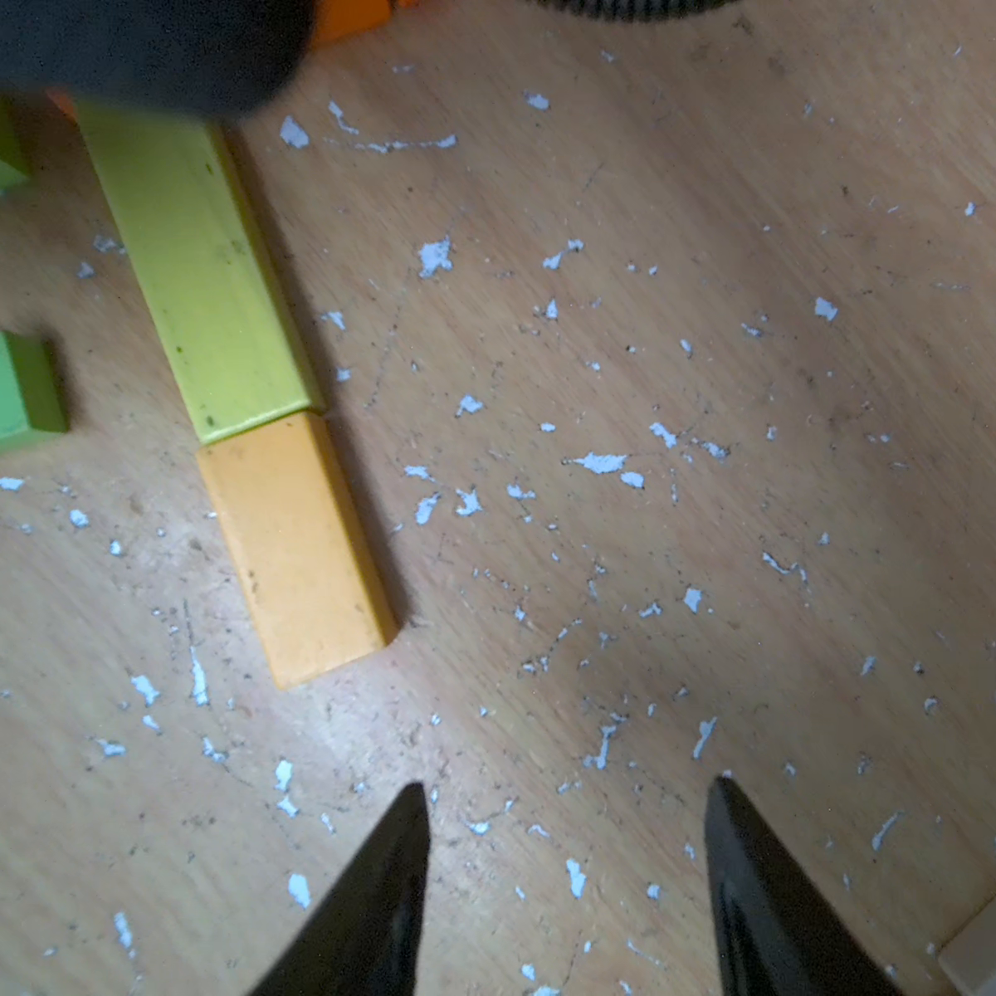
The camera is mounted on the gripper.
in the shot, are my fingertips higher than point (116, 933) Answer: Yes.
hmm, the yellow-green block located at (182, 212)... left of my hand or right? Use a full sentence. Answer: Compared with the jaws, the yellow-green block located at (182, 212) is off to the left.
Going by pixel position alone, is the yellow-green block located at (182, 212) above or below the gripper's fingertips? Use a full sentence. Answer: The yellow-green block located at (182, 212) appears above the gripper's fingertips in the picture.
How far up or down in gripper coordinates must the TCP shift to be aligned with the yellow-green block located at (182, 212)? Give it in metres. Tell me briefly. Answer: Shift 0.084 m up.
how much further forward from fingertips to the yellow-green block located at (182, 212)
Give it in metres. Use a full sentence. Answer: Along the tool axis, the yellow-green block located at (182, 212) sits beyond the tool tip by 0.091 m.
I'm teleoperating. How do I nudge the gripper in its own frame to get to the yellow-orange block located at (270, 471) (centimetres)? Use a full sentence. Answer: You'd move 7.1 cm to the left, 3.0 cm up and 6.4 cm forward.
